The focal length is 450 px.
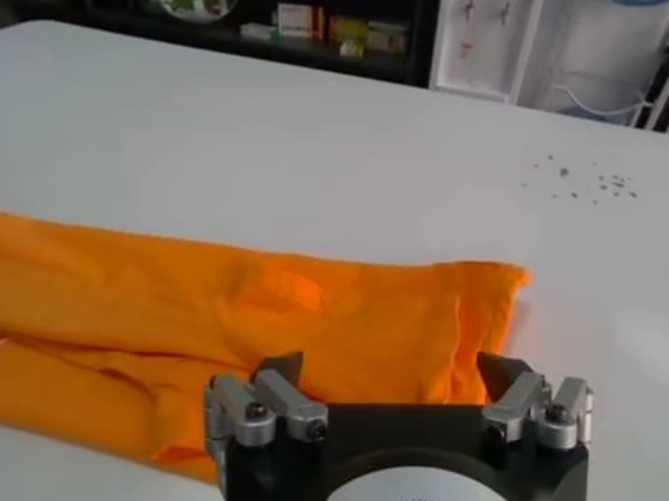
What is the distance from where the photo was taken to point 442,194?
431 mm

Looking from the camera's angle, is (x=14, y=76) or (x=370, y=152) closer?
(x=370, y=152)

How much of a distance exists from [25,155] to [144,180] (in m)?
0.14

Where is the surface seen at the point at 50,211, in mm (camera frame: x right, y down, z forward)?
(-244, -34, 409)

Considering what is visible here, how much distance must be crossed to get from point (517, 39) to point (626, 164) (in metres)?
1.07

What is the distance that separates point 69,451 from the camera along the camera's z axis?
0.823 ft

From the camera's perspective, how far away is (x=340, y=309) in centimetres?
31.7

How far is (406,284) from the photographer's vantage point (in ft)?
1.07

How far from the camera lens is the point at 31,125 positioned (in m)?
0.53

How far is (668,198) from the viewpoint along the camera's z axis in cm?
42.8

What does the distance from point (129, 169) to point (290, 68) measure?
309mm

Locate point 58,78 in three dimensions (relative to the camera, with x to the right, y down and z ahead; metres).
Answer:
(-0.363, -0.228, 0.627)

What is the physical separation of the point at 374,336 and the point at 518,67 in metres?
1.39

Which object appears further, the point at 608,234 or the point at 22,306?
the point at 608,234

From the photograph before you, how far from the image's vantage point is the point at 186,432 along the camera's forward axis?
245mm

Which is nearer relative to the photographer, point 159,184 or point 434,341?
point 434,341

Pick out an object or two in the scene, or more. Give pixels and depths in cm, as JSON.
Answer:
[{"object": "T-shirt", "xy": [198, 316], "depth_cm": 30.4}]

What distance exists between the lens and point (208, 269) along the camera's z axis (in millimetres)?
335
